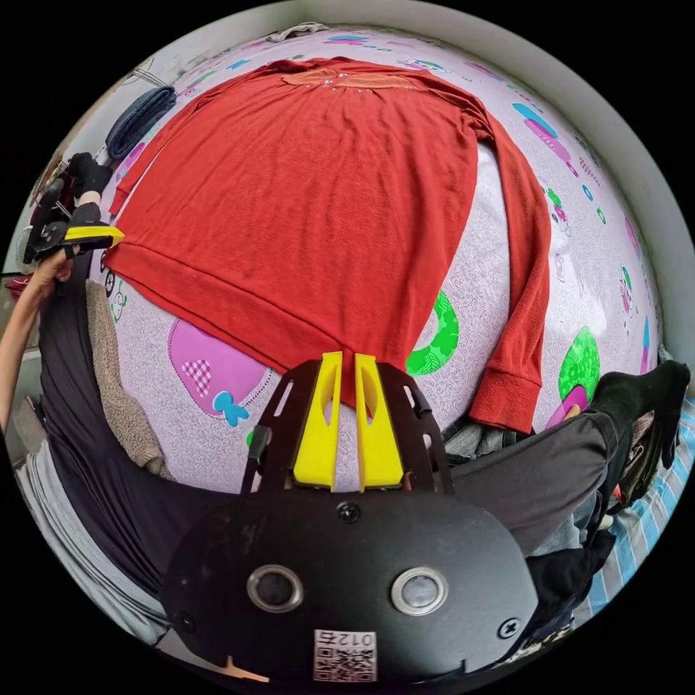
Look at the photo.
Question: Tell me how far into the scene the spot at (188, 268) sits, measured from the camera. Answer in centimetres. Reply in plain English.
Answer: That's 23.1cm.

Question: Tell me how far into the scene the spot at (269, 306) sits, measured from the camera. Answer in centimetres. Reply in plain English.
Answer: That's 23.4cm.

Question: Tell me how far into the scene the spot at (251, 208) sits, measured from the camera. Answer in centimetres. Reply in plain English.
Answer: That's 22.3cm.

